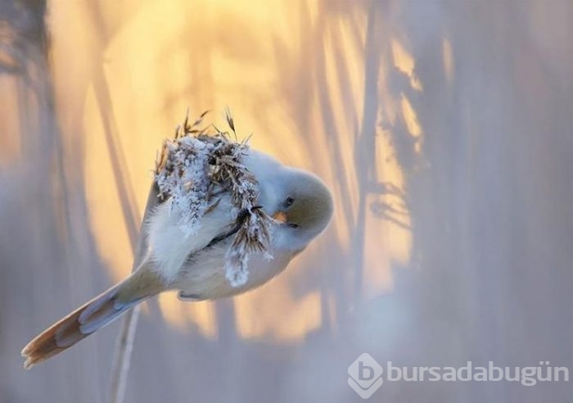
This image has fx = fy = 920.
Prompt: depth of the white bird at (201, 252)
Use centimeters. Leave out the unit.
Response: 39.3

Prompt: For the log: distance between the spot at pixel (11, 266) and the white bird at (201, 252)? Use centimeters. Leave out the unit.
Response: 10.0

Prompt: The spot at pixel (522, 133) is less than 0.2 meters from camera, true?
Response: nope

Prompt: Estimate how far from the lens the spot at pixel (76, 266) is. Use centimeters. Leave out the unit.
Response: 42.7

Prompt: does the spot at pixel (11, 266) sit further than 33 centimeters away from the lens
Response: yep

